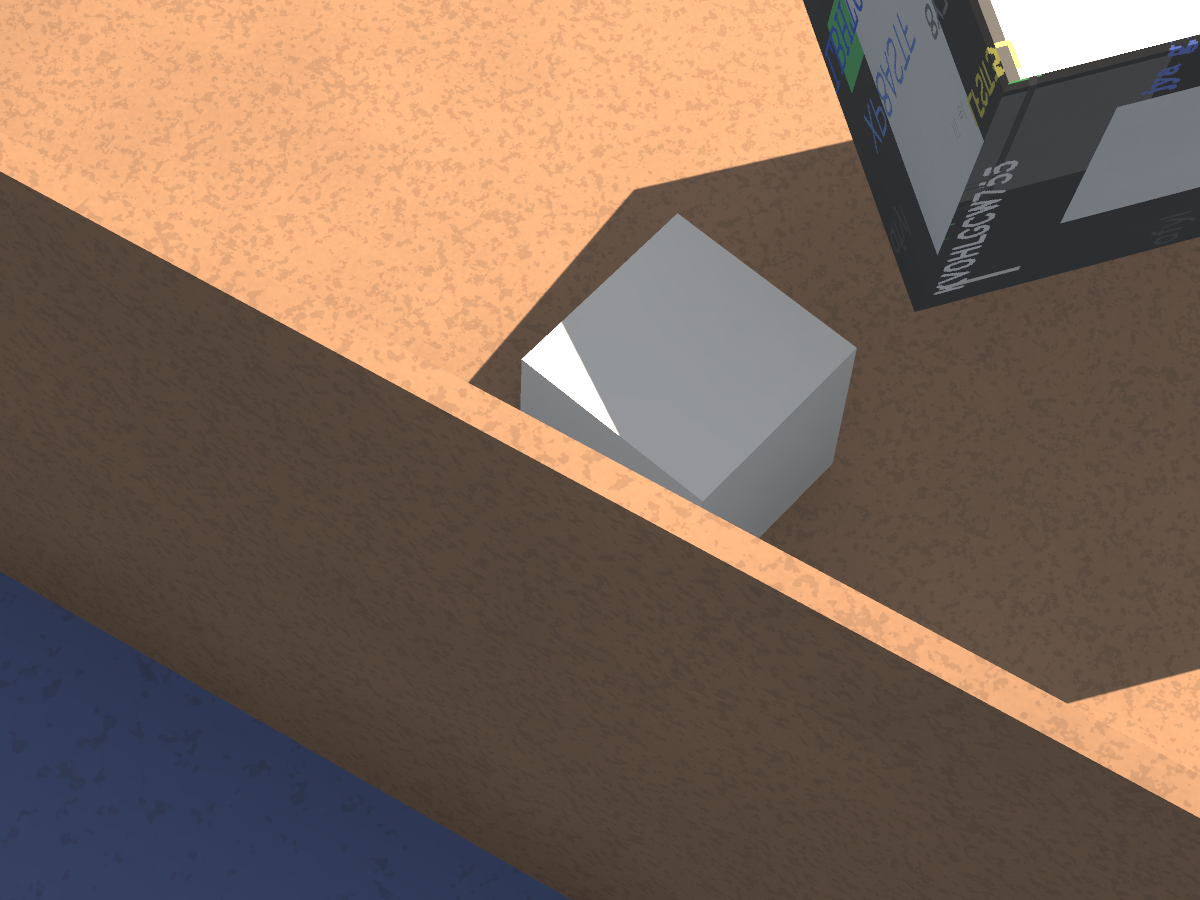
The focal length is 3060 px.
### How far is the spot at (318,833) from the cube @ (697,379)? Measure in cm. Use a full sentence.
The straight-line distance between the spot at (318,833) and the cube @ (697,379) is 8.4 centimetres.

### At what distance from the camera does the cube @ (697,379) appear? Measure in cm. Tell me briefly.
Measured from the camera, the cube @ (697,379) is 43.4 centimetres away.

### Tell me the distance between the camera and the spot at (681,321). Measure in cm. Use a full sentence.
The spot at (681,321) has a depth from the camera of 43.9 centimetres.

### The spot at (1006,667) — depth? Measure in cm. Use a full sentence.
The spot at (1006,667) has a depth from the camera of 45.2 centimetres.

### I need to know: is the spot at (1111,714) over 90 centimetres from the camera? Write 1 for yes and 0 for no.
0

